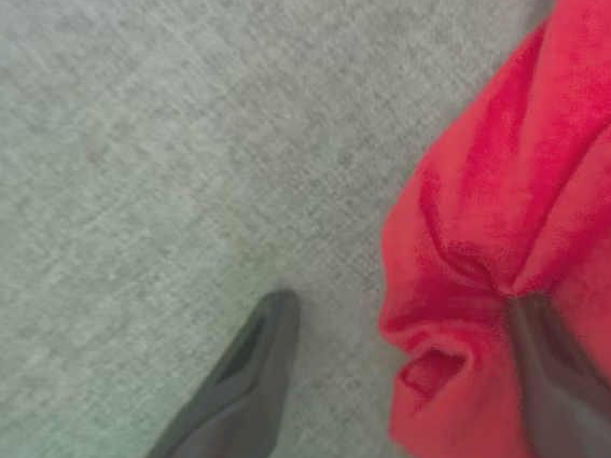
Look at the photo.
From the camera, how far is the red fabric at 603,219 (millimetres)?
80 millimetres from the camera.
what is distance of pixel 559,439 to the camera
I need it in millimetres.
It's about 67 millimetres away.
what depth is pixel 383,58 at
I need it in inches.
Approximately 4 inches.
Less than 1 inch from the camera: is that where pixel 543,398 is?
no
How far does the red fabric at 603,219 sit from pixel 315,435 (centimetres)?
About 6 centimetres, straight-line.
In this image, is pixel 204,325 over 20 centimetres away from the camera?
no
